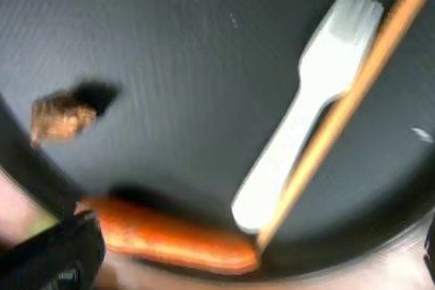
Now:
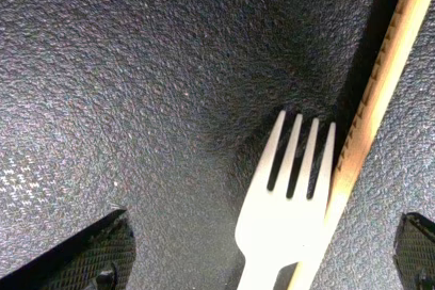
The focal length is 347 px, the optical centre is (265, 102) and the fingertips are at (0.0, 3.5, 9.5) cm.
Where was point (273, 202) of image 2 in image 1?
[334, 43]
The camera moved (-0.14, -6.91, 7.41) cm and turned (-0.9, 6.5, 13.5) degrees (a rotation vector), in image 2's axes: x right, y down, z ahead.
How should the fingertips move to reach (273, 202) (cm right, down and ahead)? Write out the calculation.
Match in image 1: (334, 43)
Lens distortion: small
Without the rotation = (334, 43) rotated by (0.9, -6.5, -13.5) degrees = (278, 28)
Parallax in y = 28 - 202 = -174 px
Pixels from centre = 28 - 102 = -74 px
Depth = (focal length * move down - pixels from centre * move ahead) / parallax = (347 * (-6.91) - (-74) * 7.41) / (-174) = (-2397.77 - (-548.34)) / (-174) = -1849.43 / (-174) = 10.6 cm
Right of the camera = (x - centre x) * depth / focal length = (273 - 265) * 10.6 / 347 = 0.2 cm
Down from the camera = (y - centre y) * depth / focal length = (202 - 102) * 10.6 / 347 = 3.1 cm
Offset = (right, down, depth) - fingertips = (0.2, 3.1, 10.6) - (0.0, 3.5, 9.5) = (0.2, -0.4, 1.1) cm
Would closing now pinch that exact spot? maybe
